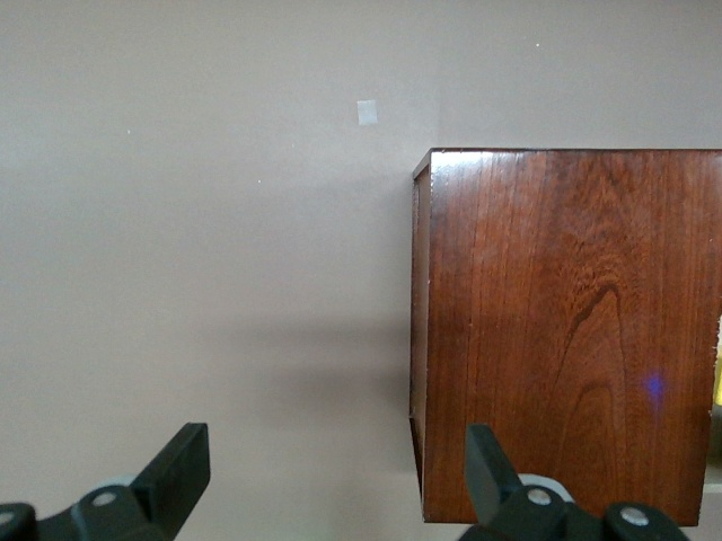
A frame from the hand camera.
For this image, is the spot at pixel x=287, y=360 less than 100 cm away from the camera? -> yes
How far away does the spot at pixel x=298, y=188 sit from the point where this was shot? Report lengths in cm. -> 57.6 cm
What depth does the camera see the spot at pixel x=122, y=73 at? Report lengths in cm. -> 56.1 cm
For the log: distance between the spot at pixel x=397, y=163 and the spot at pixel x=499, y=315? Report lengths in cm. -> 27.1 cm
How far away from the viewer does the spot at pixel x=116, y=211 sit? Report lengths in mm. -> 585 mm
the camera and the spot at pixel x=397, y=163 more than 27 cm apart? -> yes
